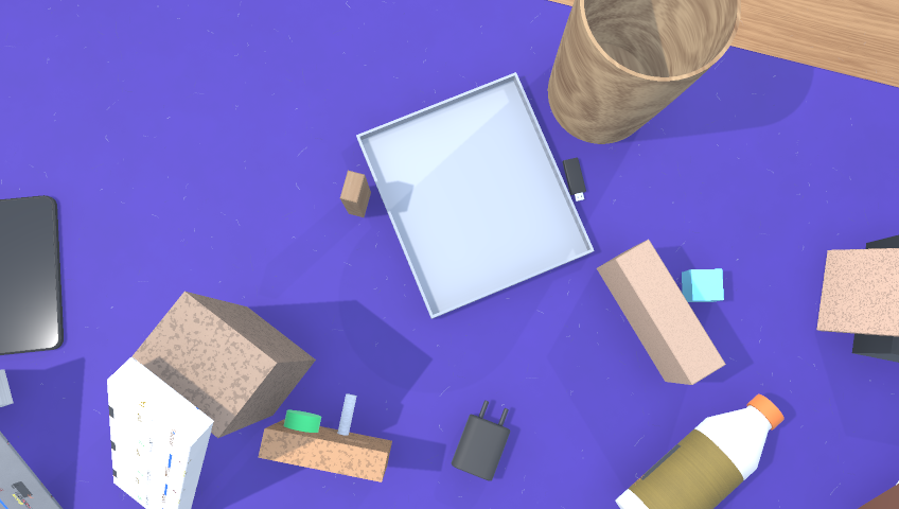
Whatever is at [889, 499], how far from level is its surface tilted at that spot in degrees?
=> 90
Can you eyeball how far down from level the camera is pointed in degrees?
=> 83
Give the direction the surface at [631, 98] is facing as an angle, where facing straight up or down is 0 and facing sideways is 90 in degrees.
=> 89
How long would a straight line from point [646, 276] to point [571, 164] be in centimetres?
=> 14
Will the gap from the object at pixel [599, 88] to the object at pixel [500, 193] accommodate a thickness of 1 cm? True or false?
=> true
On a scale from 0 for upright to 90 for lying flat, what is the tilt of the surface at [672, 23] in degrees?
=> 2
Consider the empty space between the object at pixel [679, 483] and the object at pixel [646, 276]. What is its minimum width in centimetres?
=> 4
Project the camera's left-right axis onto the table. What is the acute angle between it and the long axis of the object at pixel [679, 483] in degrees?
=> 40
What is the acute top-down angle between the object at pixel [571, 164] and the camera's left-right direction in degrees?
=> 77
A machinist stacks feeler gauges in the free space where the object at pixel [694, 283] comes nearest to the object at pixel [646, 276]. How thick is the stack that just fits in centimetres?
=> 2
